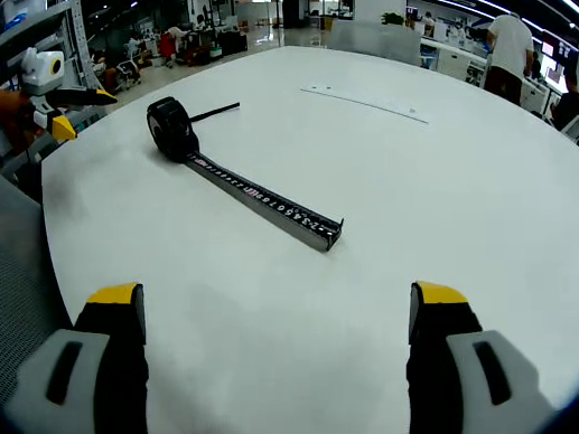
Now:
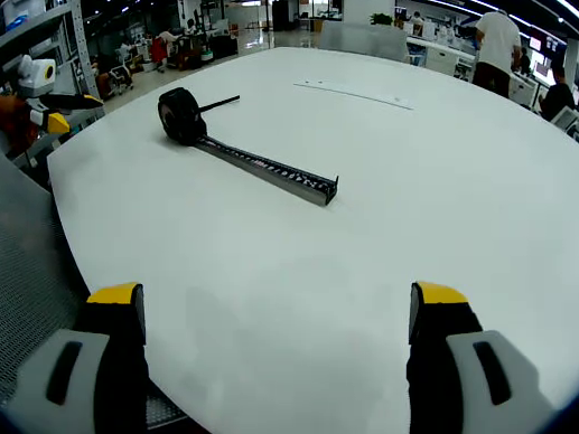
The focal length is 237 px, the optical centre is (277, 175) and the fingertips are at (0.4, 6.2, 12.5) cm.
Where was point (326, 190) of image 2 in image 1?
[328, 235]
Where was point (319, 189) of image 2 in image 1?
[320, 233]
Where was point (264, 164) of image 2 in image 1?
[259, 195]
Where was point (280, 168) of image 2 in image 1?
[276, 200]
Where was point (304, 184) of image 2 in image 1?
[302, 223]
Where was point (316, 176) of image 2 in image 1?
[318, 215]
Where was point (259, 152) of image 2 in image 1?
[254, 176]
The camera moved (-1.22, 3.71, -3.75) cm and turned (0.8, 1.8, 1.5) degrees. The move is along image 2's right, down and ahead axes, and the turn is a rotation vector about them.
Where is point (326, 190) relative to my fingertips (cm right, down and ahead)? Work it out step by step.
Same point in image 1: (328, 235)
Lens distortion: small
Corrected for the turn = (328, 235) rotated by (-0.8, -1.8, -1.5) degrees = (322, 237)
Shift in y = 237 - 190 = 47 px
Pixels from centre = 237 - 175 = 62 px
Depth = (focal length * move down - pixels from centre * move ahead) / shift = (237 * 3.71 - 62 * (-3.75)) / 47 = (879.27 - (-232.5)) / 47 = 1111.77 / 47 = 23.7 cm
Right of the camera = (x - centre x) * depth / focal length = (326 - 277) * 23.7 / 237 = 4.9 cm
Down from the camera = (y - centre y) * depth / focal length = (190 - 175) * 23.7 / 237 = 1.5 cm
Offset = (right, down, depth) - fingertips = (4.9, 1.5, 23.7) - (0.4, 6.2, 12.5) = (4.5, -4.7, 11.2) cm
Between the fingers? no
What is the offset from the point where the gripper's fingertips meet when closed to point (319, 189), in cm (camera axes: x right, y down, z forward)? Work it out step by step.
Same point in image 1: (320, 233)
Lens distortion: small
Corrected for the turn = (320, 233) rotated by (-0.8, -1.8, -1.5) degrees = (314, 235)
Shift in y = 235 - 189 = 46 px
Pixels from centre = 235 - 175 = 60 px
Depth = (focal length * move down - pixels from centre * move ahead) / shift = (237 * 3.71 - 60 * (-3.75)) / 46 = (879.27 - (-225)) / 46 = 1104.27 / 46 = 24.0 cm
Right of the camera = (x - centre x) * depth / focal length = (319 - 277) * 24.0 / 237 = 4.3 cm
Down from the camera = (y - centre y) * depth / focal length = (189 - 175) * 24.0 / 237 = 1.4 cm
Offset = (right, down, depth) - fingertips = (4.3, 1.4, 24.0) - (0.4, 6.2, 12.5) = (3.9, -4.8, 11.5) cm
Between the fingers? no
